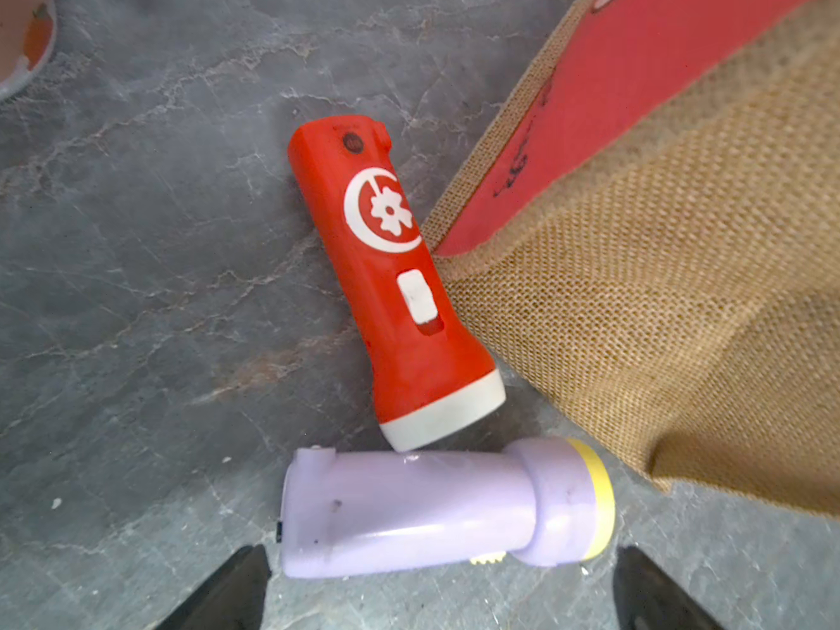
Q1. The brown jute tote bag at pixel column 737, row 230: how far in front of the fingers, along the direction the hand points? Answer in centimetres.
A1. 5cm.

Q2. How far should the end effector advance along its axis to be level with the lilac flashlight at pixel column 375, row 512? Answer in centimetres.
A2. 3cm.

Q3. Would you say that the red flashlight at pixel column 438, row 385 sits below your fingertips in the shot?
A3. No.

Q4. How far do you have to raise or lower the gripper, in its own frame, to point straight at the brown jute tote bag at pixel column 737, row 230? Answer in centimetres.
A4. Up by 6cm.

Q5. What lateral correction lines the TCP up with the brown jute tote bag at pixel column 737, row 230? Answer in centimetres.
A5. Right by 8cm.

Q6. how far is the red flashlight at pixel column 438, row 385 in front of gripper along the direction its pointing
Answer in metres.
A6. 0.06m.

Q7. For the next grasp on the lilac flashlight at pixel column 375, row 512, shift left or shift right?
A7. Left.

